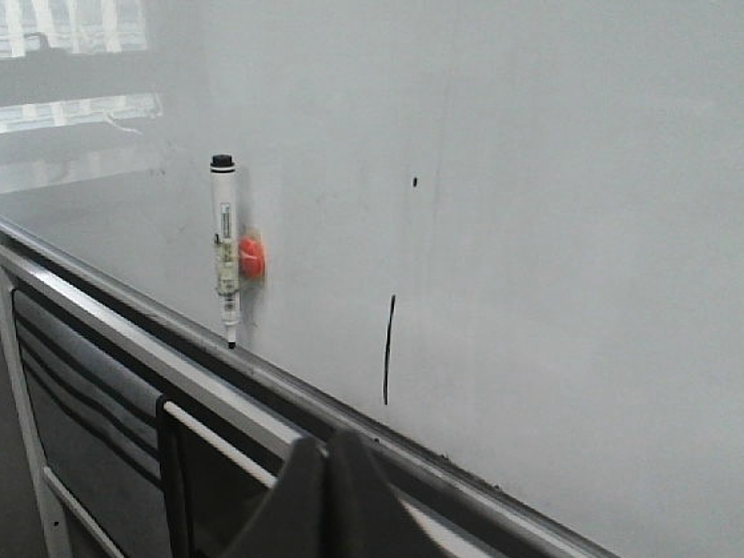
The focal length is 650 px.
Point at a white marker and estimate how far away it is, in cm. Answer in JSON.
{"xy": [221, 163], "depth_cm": 40.3}
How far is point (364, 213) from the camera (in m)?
0.353
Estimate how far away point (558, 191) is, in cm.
26.7
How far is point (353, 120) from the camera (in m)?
0.341
